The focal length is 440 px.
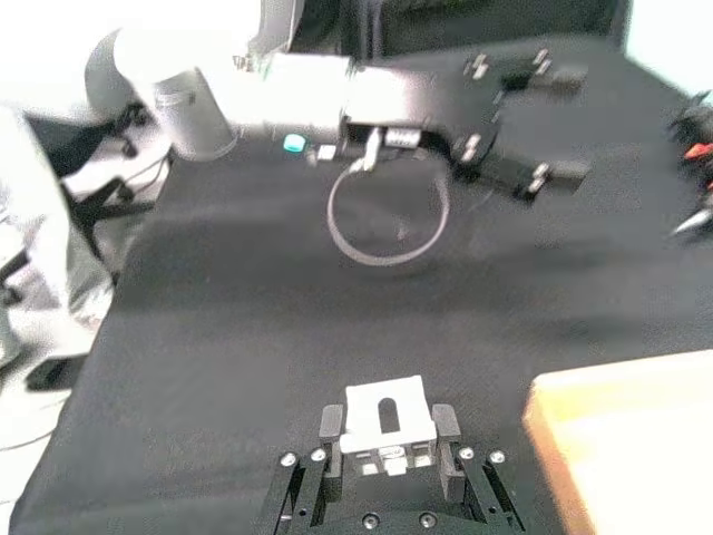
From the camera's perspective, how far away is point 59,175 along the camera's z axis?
112.6cm

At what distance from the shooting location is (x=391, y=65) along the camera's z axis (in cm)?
63.3

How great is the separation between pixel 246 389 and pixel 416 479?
117 millimetres

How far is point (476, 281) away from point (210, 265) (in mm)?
214

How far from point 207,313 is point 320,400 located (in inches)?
4.59

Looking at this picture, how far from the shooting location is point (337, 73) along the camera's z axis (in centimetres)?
27.0

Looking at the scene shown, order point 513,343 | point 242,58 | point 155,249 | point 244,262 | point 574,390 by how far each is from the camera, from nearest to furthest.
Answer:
point 574,390, point 242,58, point 513,343, point 244,262, point 155,249

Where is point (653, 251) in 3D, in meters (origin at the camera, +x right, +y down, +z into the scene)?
(0.224, -0.013, 0.327)

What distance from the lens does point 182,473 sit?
0.243m

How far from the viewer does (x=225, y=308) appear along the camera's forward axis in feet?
1.078

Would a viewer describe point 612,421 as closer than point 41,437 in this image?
Yes

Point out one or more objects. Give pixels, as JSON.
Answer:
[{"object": "pale slotted bracket", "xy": [386, 415]}]

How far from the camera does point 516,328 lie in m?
0.290

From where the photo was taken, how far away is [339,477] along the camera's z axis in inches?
5.23

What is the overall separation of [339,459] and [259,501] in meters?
0.117

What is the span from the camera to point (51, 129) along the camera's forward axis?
117.6 centimetres

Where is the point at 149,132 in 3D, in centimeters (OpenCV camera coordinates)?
(-103.0, -68.3, 218.2)

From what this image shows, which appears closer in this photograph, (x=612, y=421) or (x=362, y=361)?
(x=612, y=421)
